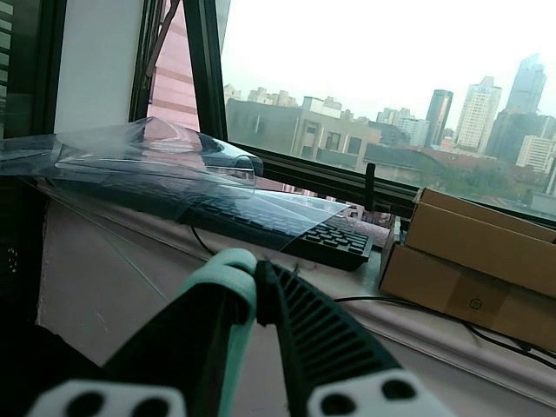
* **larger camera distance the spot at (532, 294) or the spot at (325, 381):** the spot at (532, 294)
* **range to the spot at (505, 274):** 30.6 centimetres
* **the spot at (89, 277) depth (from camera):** 51.3 centimetres
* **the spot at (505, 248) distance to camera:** 30.1 centimetres
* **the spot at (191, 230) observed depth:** 44.1 centimetres
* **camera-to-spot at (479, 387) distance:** 32.6 centimetres
